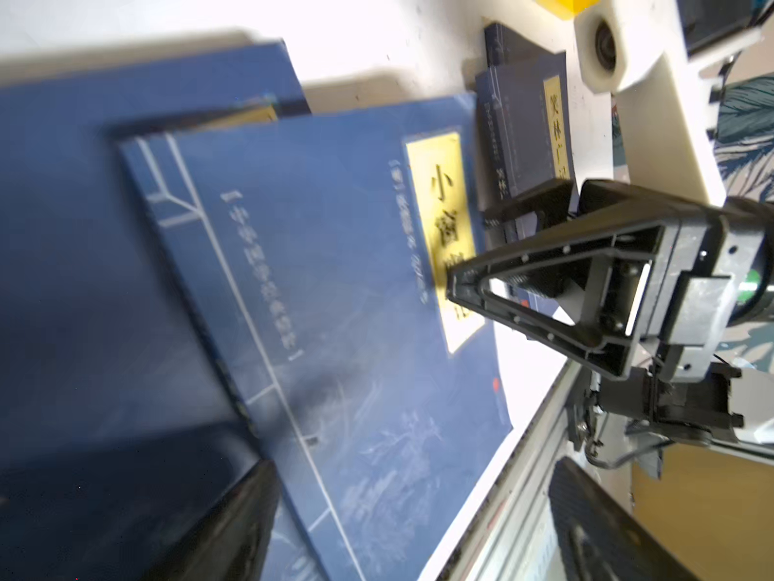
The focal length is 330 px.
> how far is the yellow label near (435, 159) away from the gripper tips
11.5 cm
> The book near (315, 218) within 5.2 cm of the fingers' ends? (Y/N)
N
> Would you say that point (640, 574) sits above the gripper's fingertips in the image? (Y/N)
N
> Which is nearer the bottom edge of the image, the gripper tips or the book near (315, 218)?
the gripper tips
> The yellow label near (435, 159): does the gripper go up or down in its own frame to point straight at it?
up
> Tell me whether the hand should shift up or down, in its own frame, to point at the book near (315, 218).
up
